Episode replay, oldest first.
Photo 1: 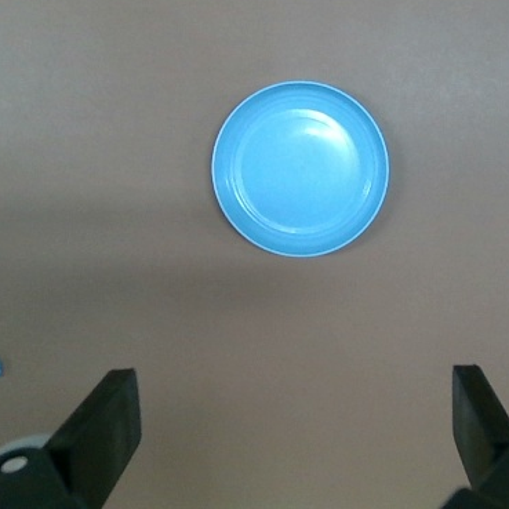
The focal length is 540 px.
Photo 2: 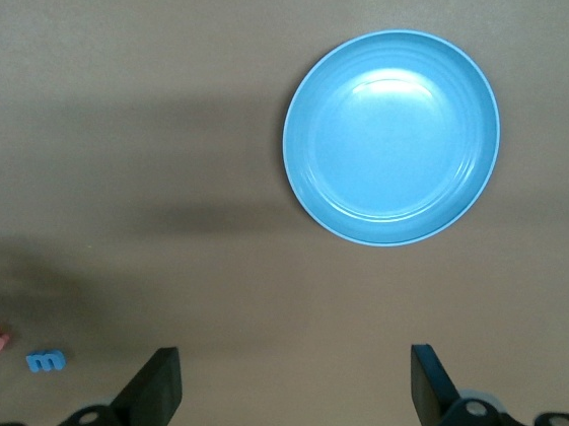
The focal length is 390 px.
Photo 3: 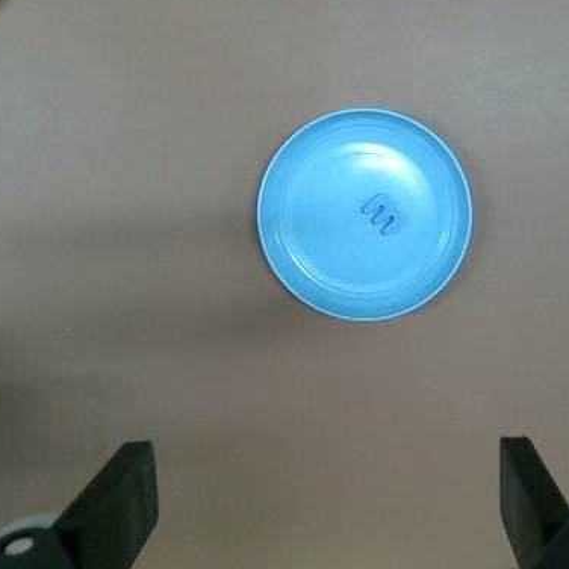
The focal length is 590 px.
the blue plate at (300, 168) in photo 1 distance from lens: 61 centimeters
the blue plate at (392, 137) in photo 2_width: 20 centimeters
